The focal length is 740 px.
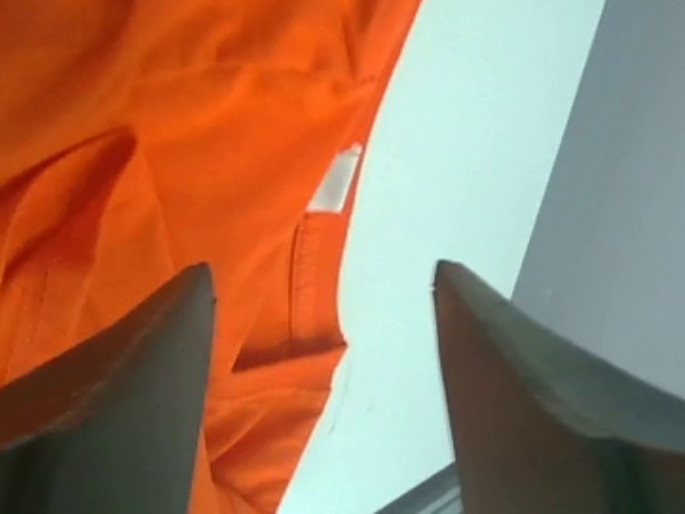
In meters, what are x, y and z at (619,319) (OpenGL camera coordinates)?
(0.170, -0.038, -0.463)

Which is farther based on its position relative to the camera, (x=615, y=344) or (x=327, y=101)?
(x=615, y=344)

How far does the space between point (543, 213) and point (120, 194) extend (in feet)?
1.036

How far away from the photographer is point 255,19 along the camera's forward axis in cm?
21.4

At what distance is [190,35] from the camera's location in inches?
8.10

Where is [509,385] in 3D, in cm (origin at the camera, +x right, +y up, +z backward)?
(2.0, -1.5, -8.9)

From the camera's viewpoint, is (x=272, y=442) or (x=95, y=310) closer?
(x=95, y=310)

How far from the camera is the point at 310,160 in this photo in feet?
0.848

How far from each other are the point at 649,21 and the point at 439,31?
0.526 ft

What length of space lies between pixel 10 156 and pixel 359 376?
24.6cm

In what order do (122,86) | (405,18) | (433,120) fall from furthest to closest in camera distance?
(433,120) → (405,18) → (122,86)

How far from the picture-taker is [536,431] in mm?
79

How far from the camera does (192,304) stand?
0.406ft

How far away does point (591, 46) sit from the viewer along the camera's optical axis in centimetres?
38.6

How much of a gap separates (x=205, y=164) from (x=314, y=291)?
0.106m

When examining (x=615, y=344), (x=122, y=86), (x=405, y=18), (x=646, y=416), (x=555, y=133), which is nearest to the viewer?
(x=646, y=416)

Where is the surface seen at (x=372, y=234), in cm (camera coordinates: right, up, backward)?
(1.4, 1.1, -33.8)

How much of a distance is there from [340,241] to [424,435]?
221 mm

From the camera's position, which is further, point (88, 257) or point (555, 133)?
point (555, 133)

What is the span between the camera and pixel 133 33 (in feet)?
0.611

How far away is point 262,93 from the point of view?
235 mm

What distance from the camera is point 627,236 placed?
0.441 metres
